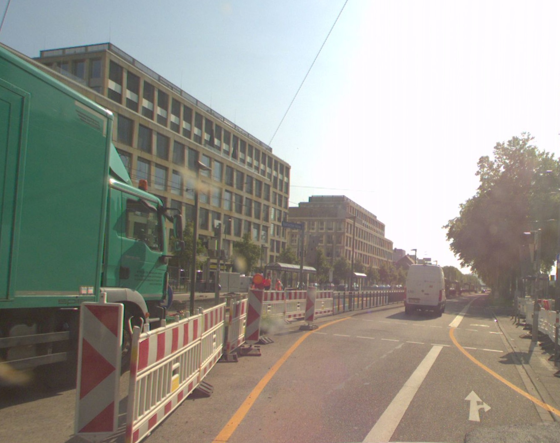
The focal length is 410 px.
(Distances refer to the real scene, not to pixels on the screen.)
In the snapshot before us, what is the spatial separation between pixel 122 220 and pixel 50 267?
1492 millimetres

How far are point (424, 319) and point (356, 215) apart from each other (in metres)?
6.09

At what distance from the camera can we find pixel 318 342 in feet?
32.4

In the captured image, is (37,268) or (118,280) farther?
(118,280)

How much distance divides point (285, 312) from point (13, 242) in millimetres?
8684

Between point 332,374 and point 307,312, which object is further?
point 307,312

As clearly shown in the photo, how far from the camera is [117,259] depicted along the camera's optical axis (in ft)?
21.7

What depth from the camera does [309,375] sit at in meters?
6.45

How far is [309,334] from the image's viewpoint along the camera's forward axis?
36.7 feet

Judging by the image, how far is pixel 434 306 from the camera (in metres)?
19.1

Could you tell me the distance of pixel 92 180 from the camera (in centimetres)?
607

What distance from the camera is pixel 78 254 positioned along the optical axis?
5797mm

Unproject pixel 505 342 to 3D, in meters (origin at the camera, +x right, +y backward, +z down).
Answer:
(6.60, -10.74, 3.44)

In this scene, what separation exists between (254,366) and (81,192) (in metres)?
3.68

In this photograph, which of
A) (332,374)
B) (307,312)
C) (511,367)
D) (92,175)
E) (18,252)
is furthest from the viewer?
(307,312)

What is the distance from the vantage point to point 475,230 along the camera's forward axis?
3738cm

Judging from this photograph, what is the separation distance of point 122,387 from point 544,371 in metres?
6.91

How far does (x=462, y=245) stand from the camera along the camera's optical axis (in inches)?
1591

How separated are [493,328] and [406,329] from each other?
4877mm

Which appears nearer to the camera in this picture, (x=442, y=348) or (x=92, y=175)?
(x=92, y=175)

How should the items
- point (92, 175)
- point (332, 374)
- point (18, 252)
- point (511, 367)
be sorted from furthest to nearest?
point (511, 367) → point (332, 374) → point (92, 175) → point (18, 252)

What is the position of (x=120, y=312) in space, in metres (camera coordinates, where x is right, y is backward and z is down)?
(-1.24, -3.76, 0.76)

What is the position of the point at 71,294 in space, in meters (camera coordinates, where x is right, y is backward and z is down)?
(-2.45, -5.81, 0.93)
